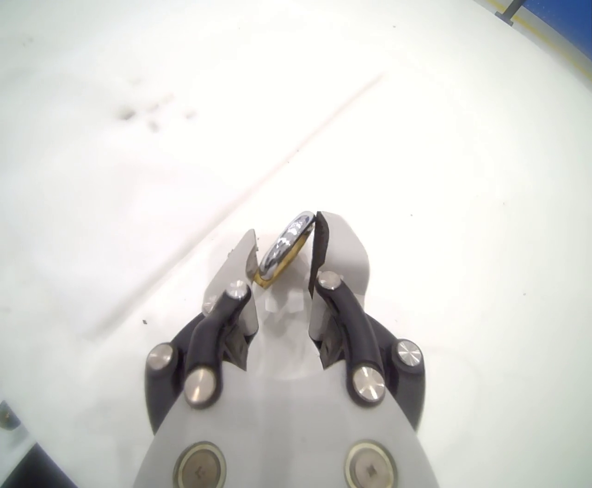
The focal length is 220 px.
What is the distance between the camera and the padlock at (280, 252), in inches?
about 4.2 inches

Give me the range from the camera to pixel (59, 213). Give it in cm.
about 14.2 centimeters

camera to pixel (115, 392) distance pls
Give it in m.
about 0.124 meters

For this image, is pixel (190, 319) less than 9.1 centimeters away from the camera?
no

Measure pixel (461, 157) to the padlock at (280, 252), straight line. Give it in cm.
about 18.3 centimeters

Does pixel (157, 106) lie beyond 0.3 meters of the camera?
no

